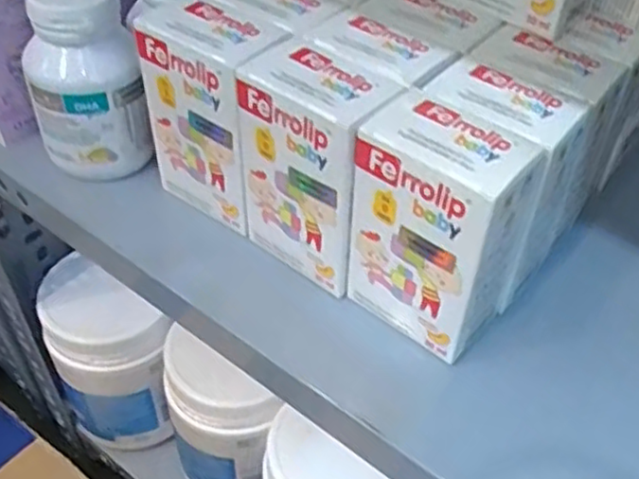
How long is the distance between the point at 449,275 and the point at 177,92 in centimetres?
14.0

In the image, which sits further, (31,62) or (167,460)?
(167,460)

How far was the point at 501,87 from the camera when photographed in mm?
265

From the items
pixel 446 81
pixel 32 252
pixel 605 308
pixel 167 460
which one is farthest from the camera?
pixel 167 460

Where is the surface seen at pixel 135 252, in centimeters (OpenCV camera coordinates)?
(-8.7, 0.6, 33.2)

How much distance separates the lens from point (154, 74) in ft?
0.995

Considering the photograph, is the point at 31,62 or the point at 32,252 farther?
the point at 32,252

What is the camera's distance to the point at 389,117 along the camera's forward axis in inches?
9.68

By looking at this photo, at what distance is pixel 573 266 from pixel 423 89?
123 millimetres

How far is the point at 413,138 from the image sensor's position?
238mm

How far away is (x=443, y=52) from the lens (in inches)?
11.16

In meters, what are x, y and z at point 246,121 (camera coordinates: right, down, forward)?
(-0.030, -0.048, 0.283)

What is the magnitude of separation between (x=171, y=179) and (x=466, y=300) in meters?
0.166

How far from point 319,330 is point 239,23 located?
0.136 metres

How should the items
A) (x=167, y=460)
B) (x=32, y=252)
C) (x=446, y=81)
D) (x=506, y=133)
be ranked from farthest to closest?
(x=167, y=460) > (x=32, y=252) > (x=446, y=81) > (x=506, y=133)

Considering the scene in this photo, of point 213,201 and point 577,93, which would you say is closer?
point 577,93

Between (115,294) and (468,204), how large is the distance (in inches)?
12.89

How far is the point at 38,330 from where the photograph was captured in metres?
0.509

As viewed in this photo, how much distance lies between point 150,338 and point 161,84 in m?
0.227

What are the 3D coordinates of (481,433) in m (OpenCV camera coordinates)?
(0.062, 0.074, 0.262)

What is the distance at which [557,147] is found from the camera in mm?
242

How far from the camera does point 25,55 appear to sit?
33.4 cm

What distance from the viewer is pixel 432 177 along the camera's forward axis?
233 millimetres
